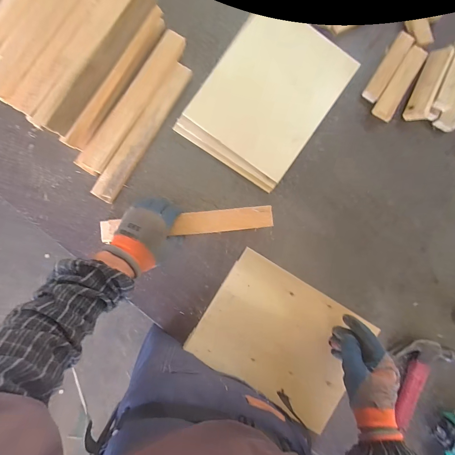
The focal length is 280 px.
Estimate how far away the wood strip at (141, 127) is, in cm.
53.7
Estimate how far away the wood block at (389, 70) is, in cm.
57.5
